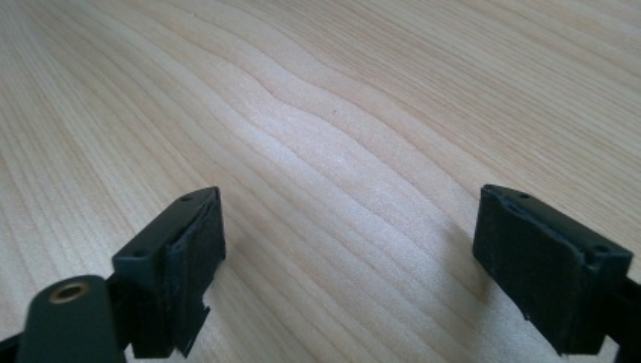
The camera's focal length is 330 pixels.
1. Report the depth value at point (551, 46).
14.9 centimeters.
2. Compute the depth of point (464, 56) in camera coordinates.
14.5 centimeters.
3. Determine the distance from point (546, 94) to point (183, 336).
15.4 centimeters.
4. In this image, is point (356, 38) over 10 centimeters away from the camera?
Yep.
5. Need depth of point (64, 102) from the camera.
13.2 centimeters.
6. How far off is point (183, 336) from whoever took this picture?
6.5 centimeters.
